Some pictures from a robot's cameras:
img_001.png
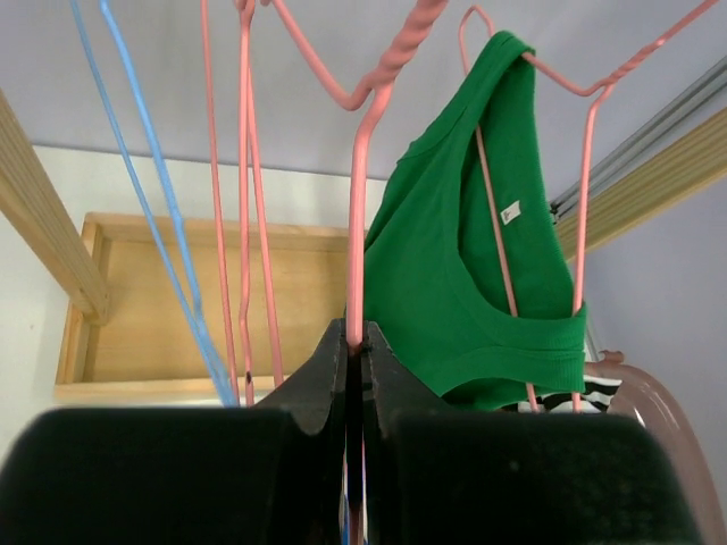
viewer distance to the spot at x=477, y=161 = 38.7 cm
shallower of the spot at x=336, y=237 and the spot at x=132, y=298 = the spot at x=132, y=298
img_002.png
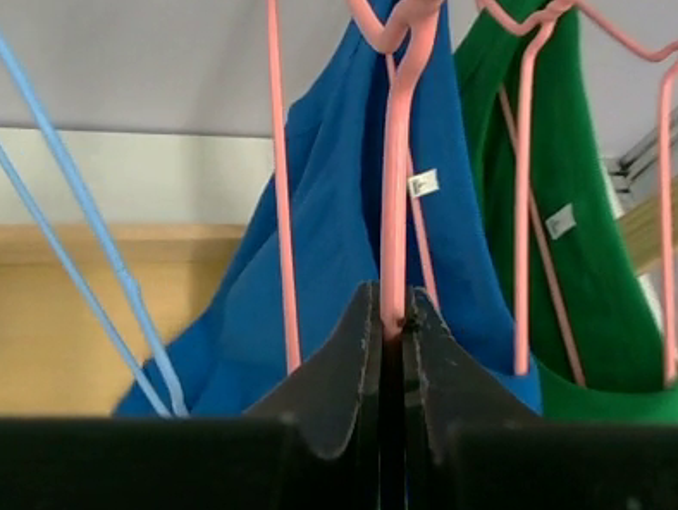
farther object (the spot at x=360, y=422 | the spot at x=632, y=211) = the spot at x=632, y=211
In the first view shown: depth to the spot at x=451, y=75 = 61.7 cm
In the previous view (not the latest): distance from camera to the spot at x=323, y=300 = 66.9 cm
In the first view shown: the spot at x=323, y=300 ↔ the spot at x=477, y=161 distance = 35.2 cm
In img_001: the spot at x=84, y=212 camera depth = 61.4 cm
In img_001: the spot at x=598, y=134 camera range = 78.2 cm
